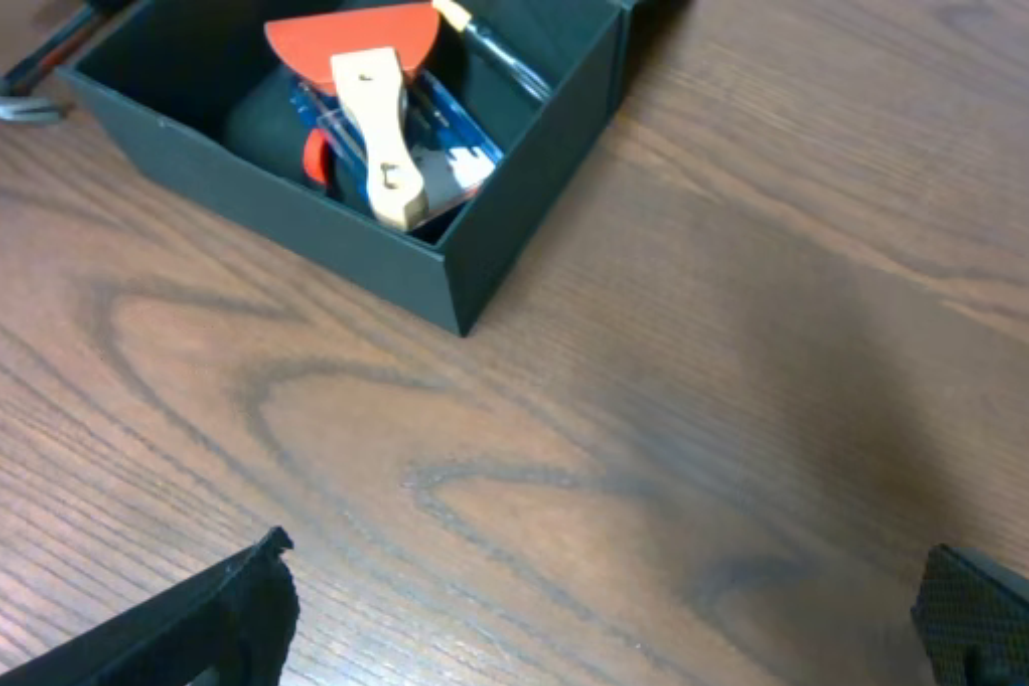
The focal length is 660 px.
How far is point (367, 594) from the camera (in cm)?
28.5
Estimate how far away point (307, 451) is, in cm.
30.8
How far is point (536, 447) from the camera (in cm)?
32.0
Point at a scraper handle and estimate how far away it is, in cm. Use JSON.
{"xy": [367, 69], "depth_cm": 33.5}
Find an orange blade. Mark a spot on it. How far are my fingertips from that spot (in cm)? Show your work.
Where the fingertips would meet: pixel (598, 598), depth ≈ 9.5 cm
Orange blade: pixel (309, 39), depth ≈ 34.4 cm
Forward = object depth - fingertip depth = 34.4 - 9.5 = 24.9 cm
Right of the fingertips ≈ -15.4 cm
Down from the fingertips ≈ -20.5 cm
Straight-line distance = sqrt(forward^2 + right^2 + down^2) = sqrt(24.9^2 + (-15.4)^2 + (-20.5)^2) = 35.7 cm
